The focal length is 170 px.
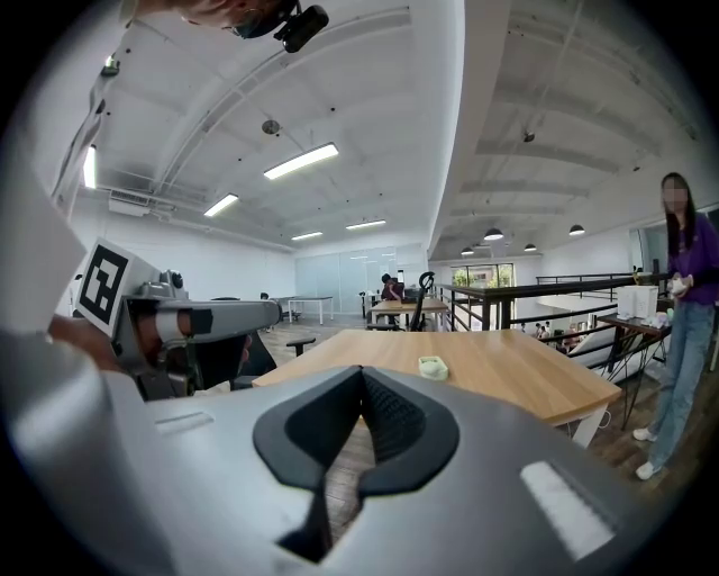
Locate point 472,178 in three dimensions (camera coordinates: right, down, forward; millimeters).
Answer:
(2686, -2640, 3394)

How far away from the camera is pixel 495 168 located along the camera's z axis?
2843 mm

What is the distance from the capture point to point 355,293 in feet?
19.508

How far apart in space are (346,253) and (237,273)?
371.9cm

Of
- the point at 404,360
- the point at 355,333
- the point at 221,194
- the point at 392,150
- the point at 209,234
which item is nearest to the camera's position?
the point at 404,360

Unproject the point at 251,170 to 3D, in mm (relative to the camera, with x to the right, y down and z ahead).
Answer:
(-2397, -2415, 2799)

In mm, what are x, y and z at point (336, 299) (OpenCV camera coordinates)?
(-1009, 555, 6079)

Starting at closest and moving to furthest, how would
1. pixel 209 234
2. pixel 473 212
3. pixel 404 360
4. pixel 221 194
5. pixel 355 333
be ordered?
pixel 404 360, pixel 355 333, pixel 221 194, pixel 209 234, pixel 473 212

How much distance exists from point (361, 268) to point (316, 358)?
530.0 cm

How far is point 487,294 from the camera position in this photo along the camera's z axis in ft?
3.252

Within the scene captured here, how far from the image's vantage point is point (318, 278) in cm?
628.9

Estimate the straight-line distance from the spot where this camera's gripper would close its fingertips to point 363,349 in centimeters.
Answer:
76.9

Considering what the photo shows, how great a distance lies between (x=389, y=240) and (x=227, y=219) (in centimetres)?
515.3

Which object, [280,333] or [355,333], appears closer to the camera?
[355,333]

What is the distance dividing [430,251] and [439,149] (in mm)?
3189

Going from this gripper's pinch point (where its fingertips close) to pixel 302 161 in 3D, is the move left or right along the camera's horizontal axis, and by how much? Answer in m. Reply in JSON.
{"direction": "left", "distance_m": 0.814}

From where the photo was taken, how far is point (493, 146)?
7.448ft

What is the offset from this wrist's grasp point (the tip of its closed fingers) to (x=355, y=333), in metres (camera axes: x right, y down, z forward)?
(-0.052, 0.278, 1.011)

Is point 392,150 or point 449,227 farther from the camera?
point 449,227

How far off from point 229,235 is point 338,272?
12.690ft

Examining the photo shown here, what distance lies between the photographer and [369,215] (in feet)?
18.335

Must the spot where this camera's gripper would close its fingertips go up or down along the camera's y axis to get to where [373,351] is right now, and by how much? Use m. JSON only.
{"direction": "down", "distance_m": 0.274}

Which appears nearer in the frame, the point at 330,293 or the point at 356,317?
the point at 356,317

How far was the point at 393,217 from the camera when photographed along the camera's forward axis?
18.889 ft

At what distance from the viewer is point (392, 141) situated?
2.513 meters

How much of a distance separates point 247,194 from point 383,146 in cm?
353.1

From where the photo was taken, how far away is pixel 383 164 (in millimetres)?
3193
